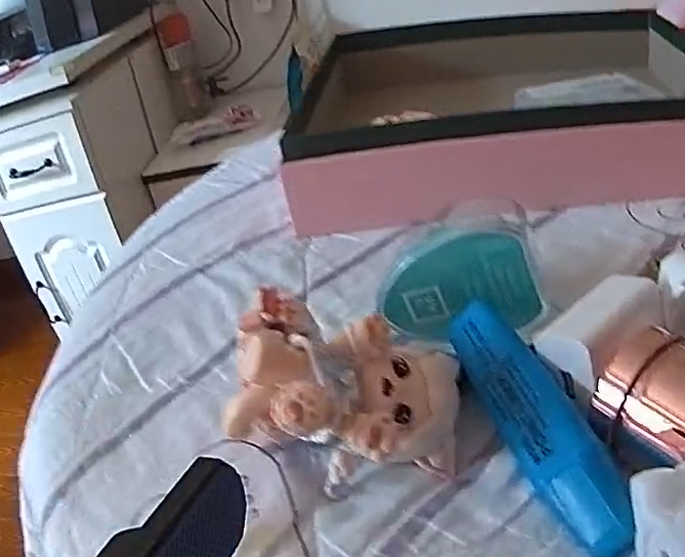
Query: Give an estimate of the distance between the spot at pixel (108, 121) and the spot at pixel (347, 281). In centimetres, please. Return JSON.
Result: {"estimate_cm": 103}
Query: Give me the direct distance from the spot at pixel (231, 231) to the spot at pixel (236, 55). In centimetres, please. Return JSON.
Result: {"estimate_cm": 124}
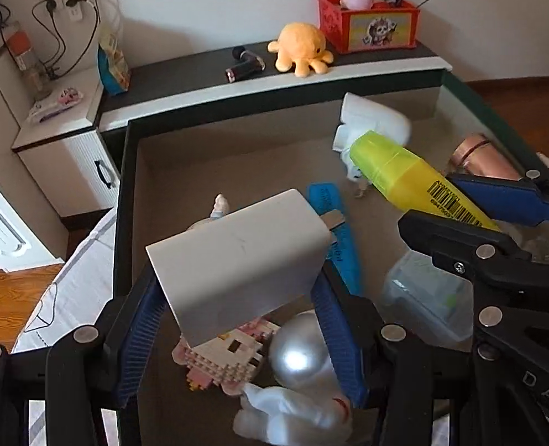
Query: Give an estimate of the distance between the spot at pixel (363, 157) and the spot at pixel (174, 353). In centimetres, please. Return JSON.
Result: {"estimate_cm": 13}
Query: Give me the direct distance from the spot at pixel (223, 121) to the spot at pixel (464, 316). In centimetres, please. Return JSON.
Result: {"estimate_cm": 21}
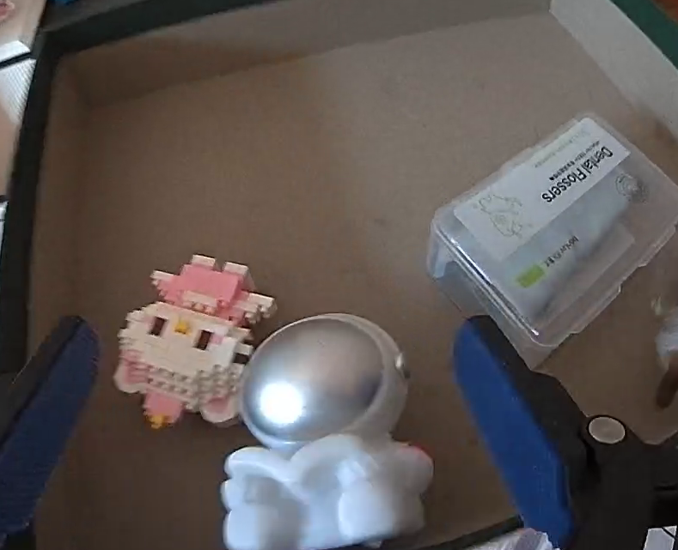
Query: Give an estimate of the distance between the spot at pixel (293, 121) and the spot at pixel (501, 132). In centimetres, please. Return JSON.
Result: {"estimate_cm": 9}
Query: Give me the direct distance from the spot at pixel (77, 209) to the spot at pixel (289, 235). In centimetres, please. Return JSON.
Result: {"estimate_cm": 9}
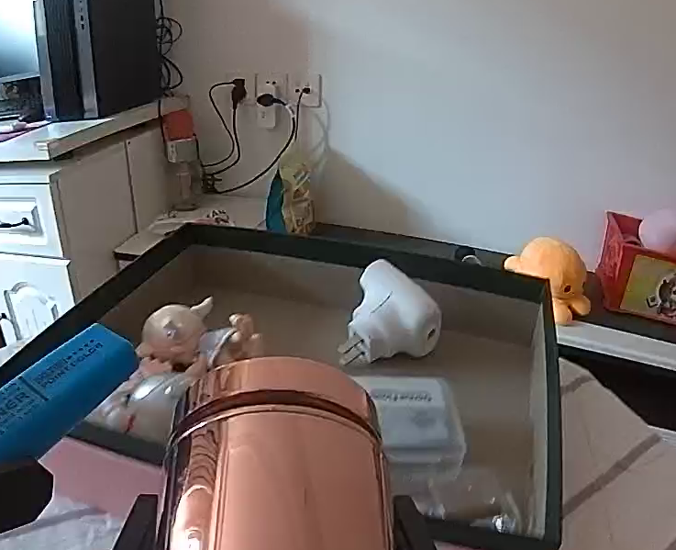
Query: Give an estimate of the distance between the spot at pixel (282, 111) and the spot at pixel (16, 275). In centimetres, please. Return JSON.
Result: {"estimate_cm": 75}
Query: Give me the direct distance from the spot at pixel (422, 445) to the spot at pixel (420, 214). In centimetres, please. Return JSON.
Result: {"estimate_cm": 118}
